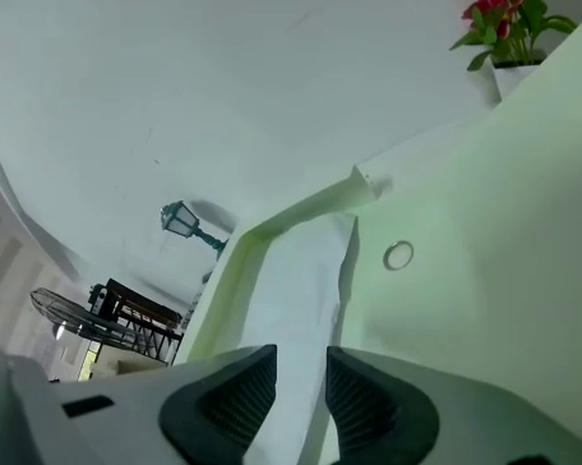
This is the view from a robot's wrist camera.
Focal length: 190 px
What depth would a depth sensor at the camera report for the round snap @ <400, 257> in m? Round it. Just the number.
0.15
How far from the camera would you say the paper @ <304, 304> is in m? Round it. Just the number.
0.18
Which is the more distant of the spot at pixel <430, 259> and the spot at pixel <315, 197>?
spot at pixel <315, 197>
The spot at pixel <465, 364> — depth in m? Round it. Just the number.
0.07
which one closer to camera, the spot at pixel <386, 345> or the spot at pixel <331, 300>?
spot at pixel <386, 345>
